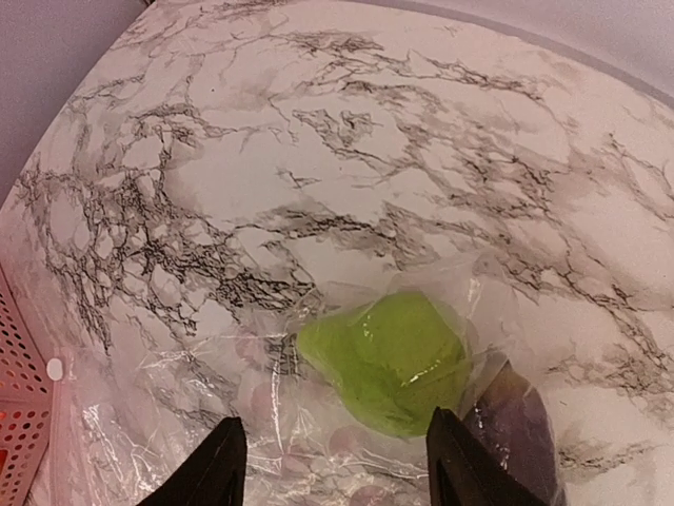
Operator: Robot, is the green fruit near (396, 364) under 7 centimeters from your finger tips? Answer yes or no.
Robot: yes
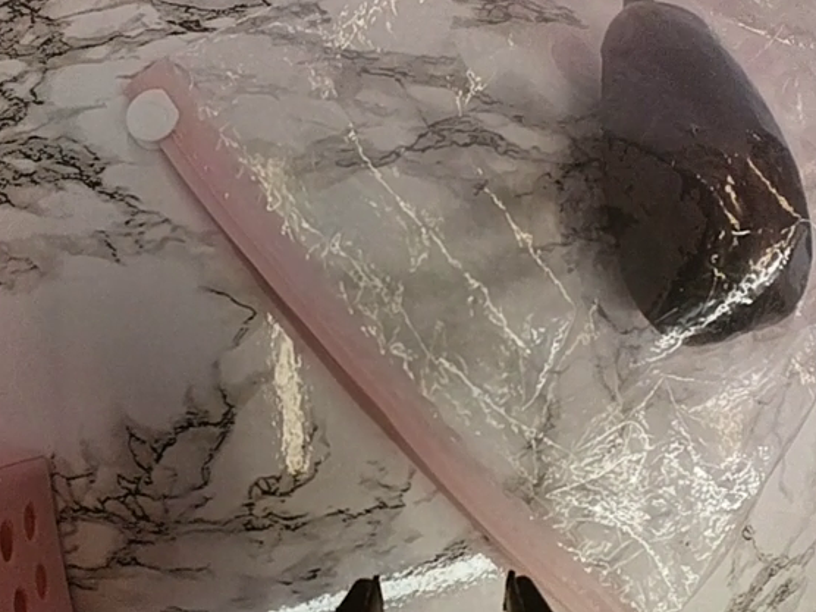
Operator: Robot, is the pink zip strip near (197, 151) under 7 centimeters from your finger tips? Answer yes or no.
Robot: no
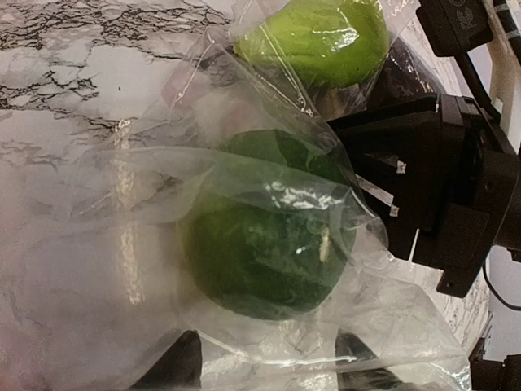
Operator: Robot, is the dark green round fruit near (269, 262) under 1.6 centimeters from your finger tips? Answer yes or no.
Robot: no
